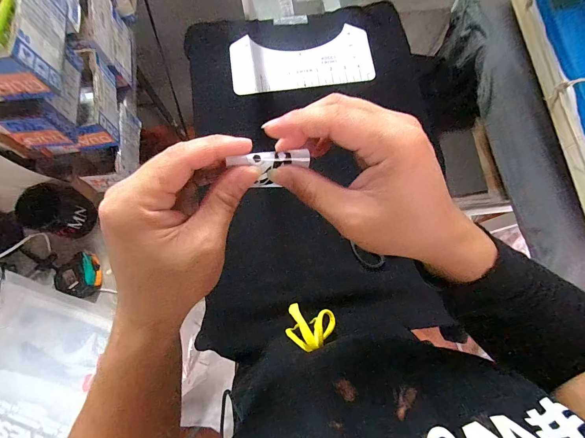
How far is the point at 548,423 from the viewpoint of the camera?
0.568ft

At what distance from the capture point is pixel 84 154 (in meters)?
0.586

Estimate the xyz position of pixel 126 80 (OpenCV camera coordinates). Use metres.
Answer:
(-0.367, -0.307, 0.660)

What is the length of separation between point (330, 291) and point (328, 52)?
0.430 metres

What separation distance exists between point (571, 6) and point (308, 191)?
0.529 metres

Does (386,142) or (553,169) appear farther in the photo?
(553,169)

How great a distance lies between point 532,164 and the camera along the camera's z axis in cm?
50.6

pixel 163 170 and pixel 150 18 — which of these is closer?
pixel 163 170

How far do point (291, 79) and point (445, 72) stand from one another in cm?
32.2

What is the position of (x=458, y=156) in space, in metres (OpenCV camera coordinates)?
(0.348, -0.131, 0.628)

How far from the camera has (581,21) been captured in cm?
41.6

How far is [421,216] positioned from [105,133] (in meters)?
0.566

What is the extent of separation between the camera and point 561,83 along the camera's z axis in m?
0.421

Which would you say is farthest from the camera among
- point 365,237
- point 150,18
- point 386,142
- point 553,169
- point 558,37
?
point 150,18

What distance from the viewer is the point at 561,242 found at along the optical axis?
1.547 feet

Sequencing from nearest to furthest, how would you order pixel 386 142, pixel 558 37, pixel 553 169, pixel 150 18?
pixel 386 142, pixel 558 37, pixel 553 169, pixel 150 18

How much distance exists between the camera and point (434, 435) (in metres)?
0.176

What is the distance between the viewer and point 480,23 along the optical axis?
575 mm

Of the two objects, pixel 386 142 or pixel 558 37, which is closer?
pixel 386 142

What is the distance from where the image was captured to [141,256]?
0.165 m

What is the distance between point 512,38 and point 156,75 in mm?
921

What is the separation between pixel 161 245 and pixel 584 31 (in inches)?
23.93

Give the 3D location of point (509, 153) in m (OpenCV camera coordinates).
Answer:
(0.388, -0.117, 0.535)
